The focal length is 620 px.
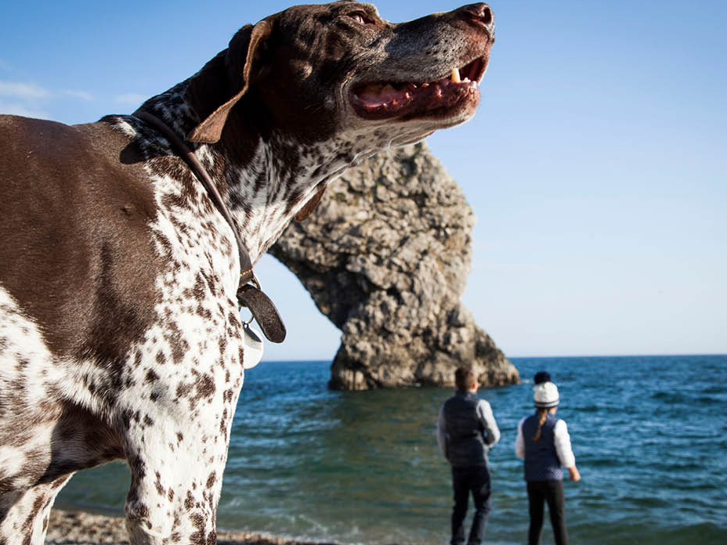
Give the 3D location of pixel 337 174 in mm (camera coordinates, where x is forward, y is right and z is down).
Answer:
(2635, -112, -418)

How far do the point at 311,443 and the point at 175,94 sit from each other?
63.9 feet

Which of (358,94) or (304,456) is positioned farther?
(304,456)

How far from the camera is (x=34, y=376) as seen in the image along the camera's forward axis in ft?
5.39

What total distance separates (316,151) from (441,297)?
45791 mm

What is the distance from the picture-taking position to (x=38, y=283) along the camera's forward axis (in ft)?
5.37

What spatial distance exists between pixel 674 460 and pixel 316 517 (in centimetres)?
1144

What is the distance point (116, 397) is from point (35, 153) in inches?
28.3

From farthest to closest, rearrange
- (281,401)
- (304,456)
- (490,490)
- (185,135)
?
(281,401) → (304,456) → (490,490) → (185,135)

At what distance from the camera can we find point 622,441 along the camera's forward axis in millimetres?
20926

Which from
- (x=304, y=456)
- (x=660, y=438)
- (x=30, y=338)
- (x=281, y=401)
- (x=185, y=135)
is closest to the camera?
(x=30, y=338)

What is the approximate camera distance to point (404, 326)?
1874 inches

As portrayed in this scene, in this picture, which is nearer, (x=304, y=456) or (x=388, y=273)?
(x=304, y=456)

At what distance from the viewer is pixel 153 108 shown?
230 centimetres

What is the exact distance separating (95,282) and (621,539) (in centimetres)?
1050

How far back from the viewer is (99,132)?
2.00 meters

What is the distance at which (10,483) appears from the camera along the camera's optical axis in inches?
69.2

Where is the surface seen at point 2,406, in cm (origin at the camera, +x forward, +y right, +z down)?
(163, -95, 35)

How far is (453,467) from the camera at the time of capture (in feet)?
28.9

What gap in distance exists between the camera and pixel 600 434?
22942 millimetres

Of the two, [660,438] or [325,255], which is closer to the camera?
[660,438]

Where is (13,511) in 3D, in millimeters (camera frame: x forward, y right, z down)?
(2085, -1179, 806)

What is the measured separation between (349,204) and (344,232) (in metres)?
2.26
